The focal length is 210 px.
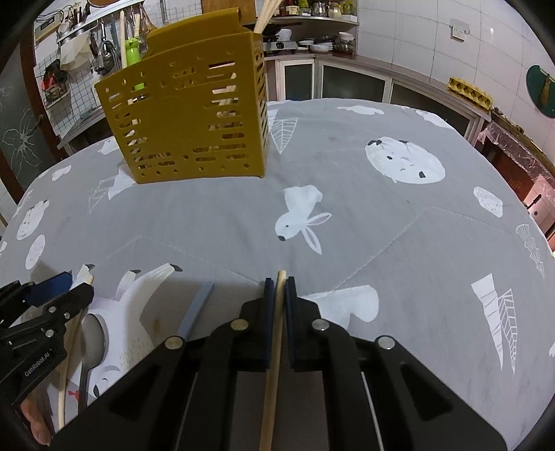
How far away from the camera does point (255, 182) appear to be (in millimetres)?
188

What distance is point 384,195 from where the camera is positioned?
0.561 ft

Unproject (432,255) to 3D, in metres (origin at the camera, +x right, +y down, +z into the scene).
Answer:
(0.117, 0.021, 0.131)

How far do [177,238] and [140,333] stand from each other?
0.08 m

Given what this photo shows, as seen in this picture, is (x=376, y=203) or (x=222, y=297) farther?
(x=376, y=203)

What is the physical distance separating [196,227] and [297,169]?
10.4 centimetres

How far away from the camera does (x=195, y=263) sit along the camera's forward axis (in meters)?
0.14

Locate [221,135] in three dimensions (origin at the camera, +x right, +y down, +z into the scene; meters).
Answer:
(-0.048, -0.078, 0.164)

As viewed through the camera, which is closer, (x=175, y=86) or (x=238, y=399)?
(x=238, y=399)

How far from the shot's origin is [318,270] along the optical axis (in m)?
0.13

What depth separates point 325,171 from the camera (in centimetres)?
19.2

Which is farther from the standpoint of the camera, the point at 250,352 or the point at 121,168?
the point at 121,168

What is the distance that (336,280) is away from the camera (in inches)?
5.00

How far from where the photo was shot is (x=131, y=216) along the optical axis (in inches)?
6.69

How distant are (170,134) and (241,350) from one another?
0.581ft

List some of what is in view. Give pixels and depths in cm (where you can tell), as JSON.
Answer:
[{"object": "grey chopstick", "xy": [195, 312], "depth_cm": 11.5}, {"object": "metal spoon", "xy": [92, 340]}]

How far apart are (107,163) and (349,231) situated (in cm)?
34.1

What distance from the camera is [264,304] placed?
95 millimetres
